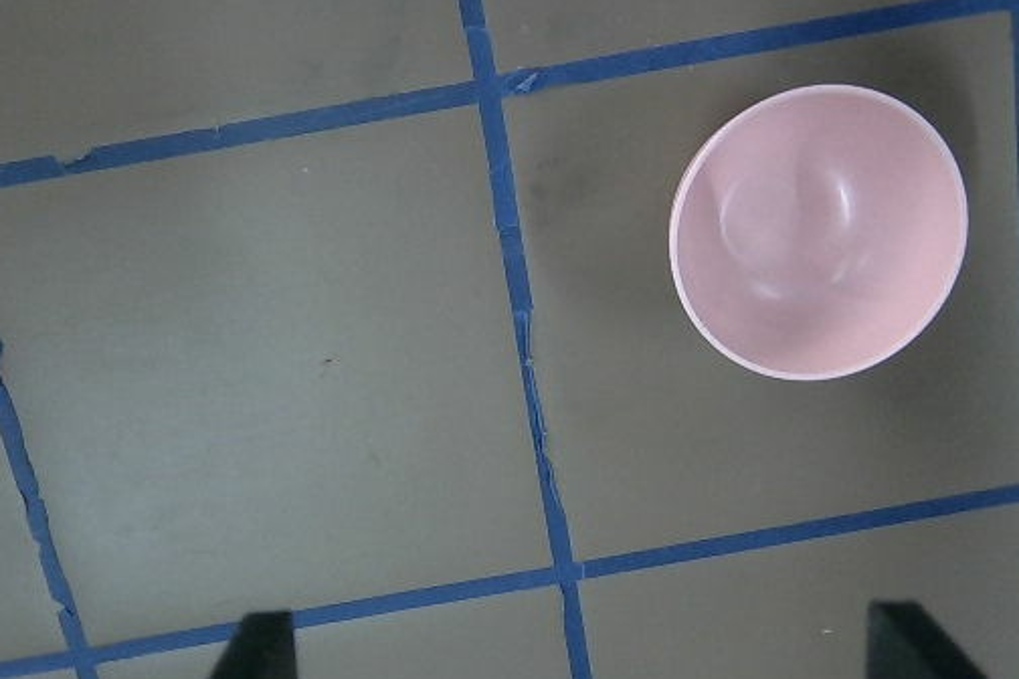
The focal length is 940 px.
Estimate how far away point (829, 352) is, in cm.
40.1
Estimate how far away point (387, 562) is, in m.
0.459
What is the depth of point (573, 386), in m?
0.441
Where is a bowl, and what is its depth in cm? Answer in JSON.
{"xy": [819, 233], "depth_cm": 42.0}
